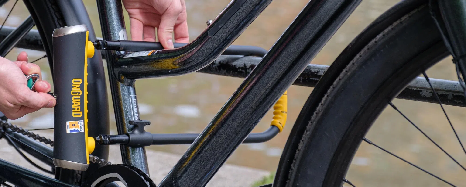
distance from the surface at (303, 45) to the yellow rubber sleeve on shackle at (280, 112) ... 27.5 centimeters.
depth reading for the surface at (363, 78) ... 58.1 centimeters.
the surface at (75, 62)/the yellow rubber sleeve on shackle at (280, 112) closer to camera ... The surface at (75, 62).
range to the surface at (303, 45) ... 59.3 centimeters.
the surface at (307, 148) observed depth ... 60.8 centimeters.
